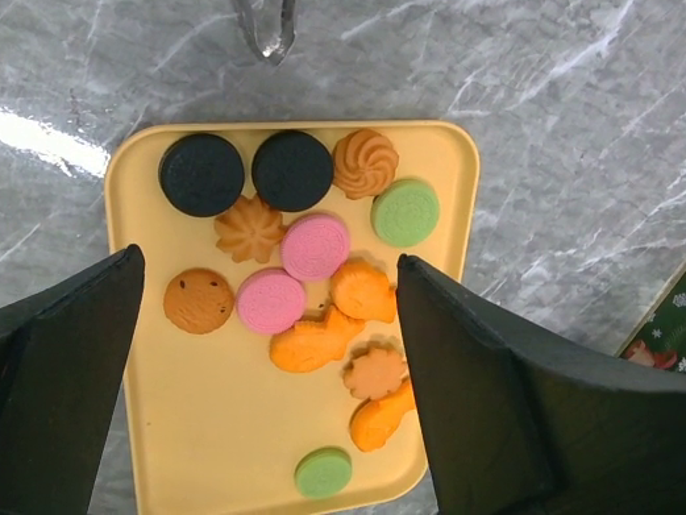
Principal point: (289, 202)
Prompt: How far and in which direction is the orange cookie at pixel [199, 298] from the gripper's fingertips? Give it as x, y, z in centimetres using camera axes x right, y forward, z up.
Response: (-4.8, 16.0, -4.0)

